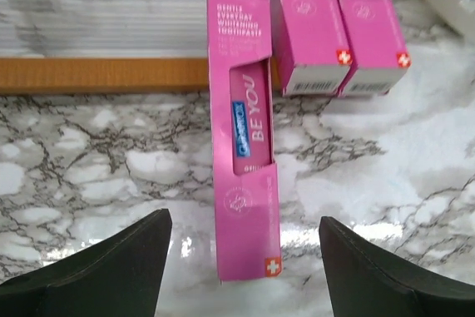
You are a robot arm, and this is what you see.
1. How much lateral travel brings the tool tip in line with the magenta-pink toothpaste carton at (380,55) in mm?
Roughly 82 mm right for the magenta-pink toothpaste carton at (380,55).
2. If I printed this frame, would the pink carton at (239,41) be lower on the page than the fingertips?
No.
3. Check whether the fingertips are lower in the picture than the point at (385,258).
No.
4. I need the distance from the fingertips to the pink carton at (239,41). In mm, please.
The gap is 104 mm.
